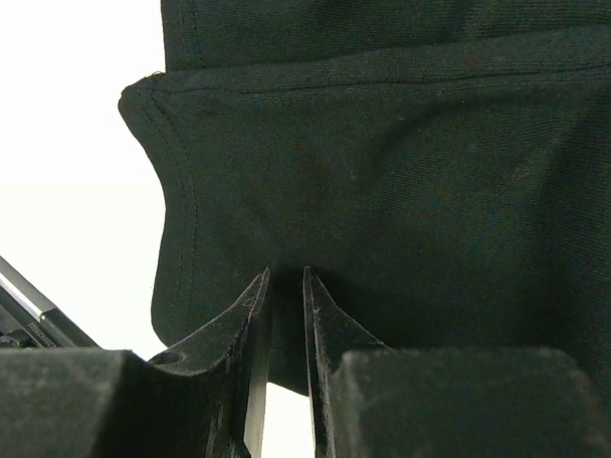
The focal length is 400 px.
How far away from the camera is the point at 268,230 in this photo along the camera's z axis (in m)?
0.144

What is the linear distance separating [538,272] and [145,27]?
0.522 feet

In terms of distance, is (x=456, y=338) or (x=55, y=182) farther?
(x=55, y=182)

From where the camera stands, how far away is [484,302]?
0.112 meters

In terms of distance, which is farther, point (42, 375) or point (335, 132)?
point (335, 132)

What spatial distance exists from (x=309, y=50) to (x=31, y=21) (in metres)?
0.150

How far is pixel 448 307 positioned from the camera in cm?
11.7

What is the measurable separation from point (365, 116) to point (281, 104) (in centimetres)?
2.8

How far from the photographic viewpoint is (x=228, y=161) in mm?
141

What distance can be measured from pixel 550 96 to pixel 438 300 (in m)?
0.061

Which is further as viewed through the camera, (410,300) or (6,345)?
(6,345)

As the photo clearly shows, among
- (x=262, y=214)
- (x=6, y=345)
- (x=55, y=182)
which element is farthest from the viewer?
(x=6, y=345)

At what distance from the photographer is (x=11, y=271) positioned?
270mm

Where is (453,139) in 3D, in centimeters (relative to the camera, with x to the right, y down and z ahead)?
(3.8, -2.3, 10.2)

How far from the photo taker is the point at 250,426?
94 millimetres

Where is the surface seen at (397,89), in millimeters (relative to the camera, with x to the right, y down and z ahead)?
(24, -36, 103)

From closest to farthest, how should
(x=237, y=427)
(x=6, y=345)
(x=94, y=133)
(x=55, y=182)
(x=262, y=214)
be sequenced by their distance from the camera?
(x=237, y=427) < (x=262, y=214) < (x=94, y=133) < (x=55, y=182) < (x=6, y=345)

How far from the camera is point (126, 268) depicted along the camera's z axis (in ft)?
0.666

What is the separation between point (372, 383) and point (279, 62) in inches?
4.46

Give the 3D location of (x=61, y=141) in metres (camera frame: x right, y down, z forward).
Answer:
(-0.124, -0.045, 0.198)

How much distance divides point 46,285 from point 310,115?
0.225 metres

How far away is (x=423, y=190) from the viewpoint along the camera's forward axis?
10.9cm

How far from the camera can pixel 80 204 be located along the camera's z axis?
0.206 m
